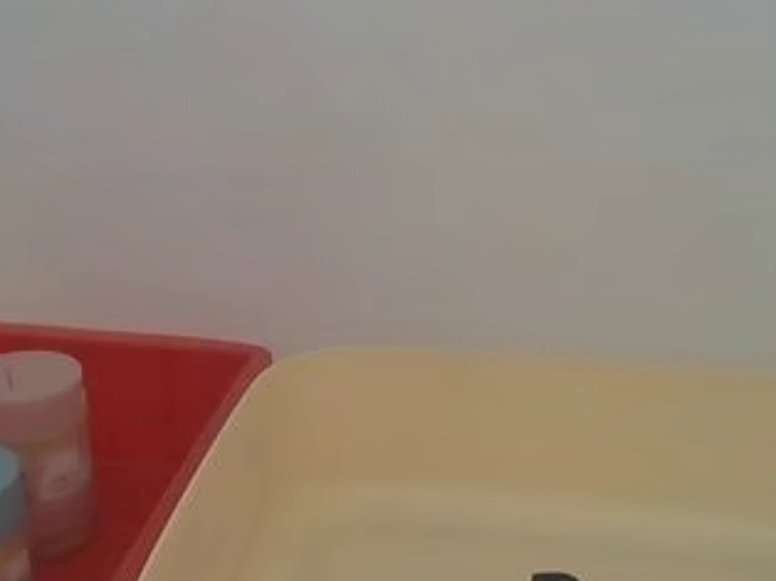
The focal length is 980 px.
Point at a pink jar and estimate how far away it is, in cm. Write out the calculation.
Position in the image: (23, 396)
Endpoints: (19, 351), (48, 555)
Apparent size = √((48 - 19)² + (555 - 351)²) = 206 px
Actual size ≈ 8.6 cm
Depth = focal length · actual size / apparent size = 980 · 8.6 / 206 = 40.9 cm
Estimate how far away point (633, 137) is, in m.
0.436
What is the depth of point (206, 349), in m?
0.460
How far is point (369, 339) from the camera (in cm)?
52.7
